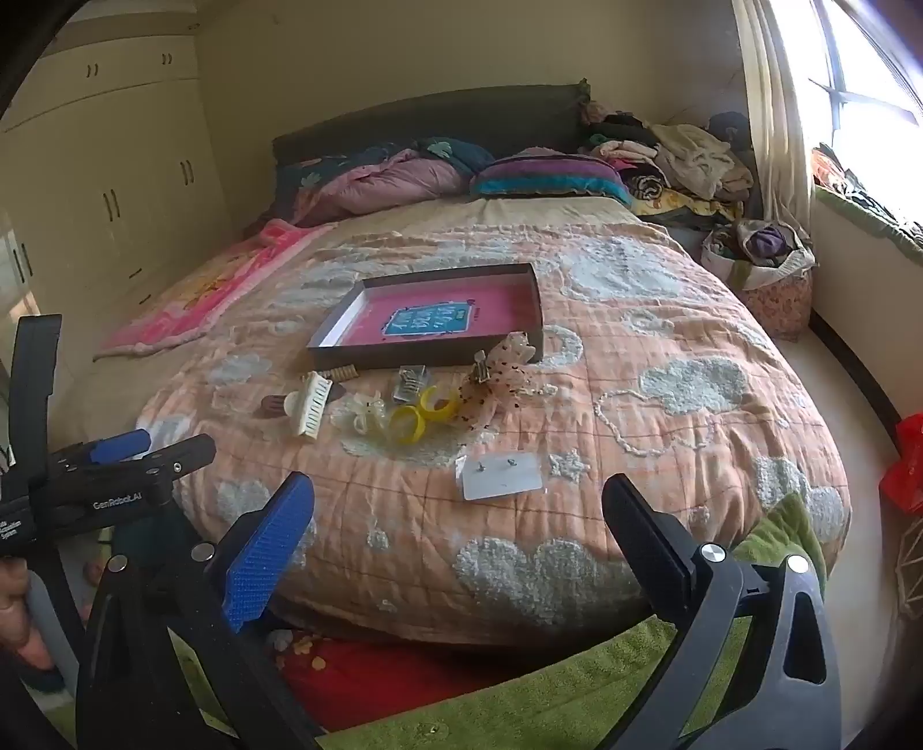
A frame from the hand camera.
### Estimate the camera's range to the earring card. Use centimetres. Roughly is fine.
Around 28 cm.

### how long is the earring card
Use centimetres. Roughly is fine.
Around 7 cm long.

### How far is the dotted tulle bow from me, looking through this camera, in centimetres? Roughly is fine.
I'd say 31 cm.

